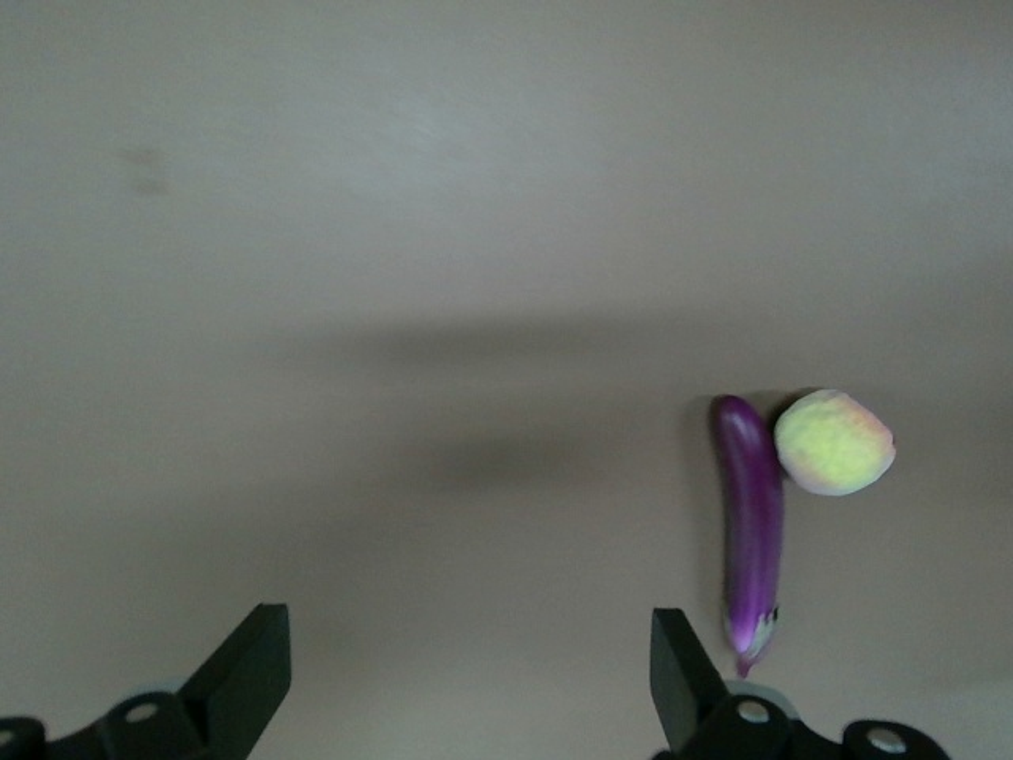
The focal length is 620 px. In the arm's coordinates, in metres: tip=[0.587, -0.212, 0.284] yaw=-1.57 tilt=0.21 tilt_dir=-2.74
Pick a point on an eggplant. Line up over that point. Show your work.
Eggplant: at (744, 442)
Where the gripper would land: (462, 362)
Error right in the image: about 0.199 m
Error up in the image: about -0.059 m
Image right, in the arm's axes = (cos(yaw), sin(yaw)) = (cos(-1.57), sin(-1.57)) = (0.001, -1.000)
Image up, in the arm's axes = (-sin(yaw), cos(yaw)) = (1.000, 0.001)
Move = error right * image right + error up * image up = 0.199 * (0.001, -1.000) + (-0.059) * (1.000, 0.001) = (-0.059, -0.199) m
Target = tip + move = (0.587, -0.212) + (-0.059, -0.199) = (0.528, -0.411) m
Distance to move = sqrt((-0.059)^2 + (-0.199)^2) = 0.208 m
Lined up before moving (within 0.02 m)? 0.208 >= 0.02, so no
